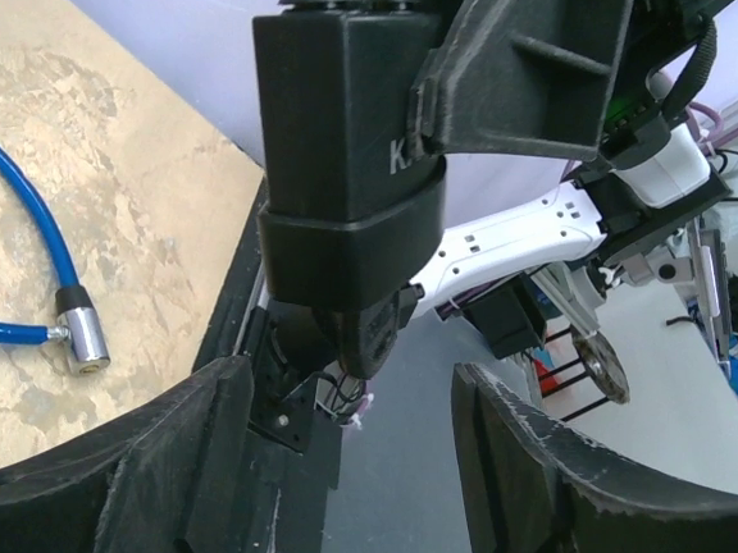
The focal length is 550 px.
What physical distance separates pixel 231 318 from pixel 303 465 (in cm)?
14.8

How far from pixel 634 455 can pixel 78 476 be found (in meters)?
2.911

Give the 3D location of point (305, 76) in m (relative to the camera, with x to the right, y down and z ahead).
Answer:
(-0.010, -0.030, 0.084)

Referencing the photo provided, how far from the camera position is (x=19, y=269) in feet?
1.239

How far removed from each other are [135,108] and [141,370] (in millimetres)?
292

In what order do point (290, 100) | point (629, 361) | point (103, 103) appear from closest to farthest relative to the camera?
point (290, 100), point (103, 103), point (629, 361)

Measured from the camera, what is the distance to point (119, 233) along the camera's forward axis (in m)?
0.462

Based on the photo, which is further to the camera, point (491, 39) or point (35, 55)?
point (35, 55)

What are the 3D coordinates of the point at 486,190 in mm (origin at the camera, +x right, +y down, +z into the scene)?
(158, -117, 743)

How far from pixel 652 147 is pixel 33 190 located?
41.3 centimetres

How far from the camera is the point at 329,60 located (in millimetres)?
82

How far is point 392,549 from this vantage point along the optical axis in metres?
0.499

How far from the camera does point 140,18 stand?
2.038 ft

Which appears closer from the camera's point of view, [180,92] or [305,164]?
[305,164]

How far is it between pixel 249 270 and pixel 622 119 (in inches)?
15.44

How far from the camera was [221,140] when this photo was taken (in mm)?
650

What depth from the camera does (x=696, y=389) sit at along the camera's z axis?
254.9cm

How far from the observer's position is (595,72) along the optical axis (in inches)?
5.63

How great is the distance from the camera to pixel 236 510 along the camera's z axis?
0.404 metres

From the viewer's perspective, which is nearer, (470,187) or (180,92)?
(180,92)

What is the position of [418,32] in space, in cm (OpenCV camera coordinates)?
(0.8, -4.1, 9.3)

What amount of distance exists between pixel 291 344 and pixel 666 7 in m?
0.366

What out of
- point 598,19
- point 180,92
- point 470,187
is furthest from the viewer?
point 470,187
